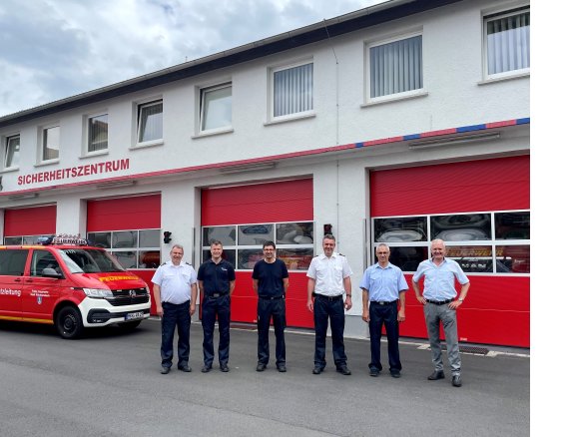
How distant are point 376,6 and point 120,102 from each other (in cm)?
818

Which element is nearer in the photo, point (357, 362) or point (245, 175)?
point (357, 362)

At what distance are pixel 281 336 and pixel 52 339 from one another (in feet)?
17.5

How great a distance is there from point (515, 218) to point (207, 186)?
23.4 ft

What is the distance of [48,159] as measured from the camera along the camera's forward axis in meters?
17.4

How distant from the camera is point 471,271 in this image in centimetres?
1040

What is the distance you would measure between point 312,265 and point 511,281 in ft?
13.4

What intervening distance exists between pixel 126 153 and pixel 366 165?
7.43 meters

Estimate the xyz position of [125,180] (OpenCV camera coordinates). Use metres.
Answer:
(-4.61, -1.07, 14.64)

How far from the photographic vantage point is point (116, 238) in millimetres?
15622

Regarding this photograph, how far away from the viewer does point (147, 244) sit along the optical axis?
585 inches

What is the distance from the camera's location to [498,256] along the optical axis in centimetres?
1019

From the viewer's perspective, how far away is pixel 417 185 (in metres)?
11.1

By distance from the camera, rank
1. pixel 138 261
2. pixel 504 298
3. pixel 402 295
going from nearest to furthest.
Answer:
pixel 402 295 → pixel 504 298 → pixel 138 261

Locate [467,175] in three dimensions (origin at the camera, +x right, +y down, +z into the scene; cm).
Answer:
(328, -82, 1062)

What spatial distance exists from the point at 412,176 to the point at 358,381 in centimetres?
519

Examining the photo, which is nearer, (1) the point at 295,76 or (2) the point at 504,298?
(2) the point at 504,298

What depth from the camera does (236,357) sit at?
884 cm

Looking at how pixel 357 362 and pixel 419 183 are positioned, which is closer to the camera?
pixel 357 362

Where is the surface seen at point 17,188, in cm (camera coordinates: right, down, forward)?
(-937, -105, 1763)

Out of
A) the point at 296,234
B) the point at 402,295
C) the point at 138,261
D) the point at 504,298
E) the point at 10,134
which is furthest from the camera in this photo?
the point at 10,134

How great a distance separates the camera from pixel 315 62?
40.1 ft

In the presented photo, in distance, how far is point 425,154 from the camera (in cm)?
1079
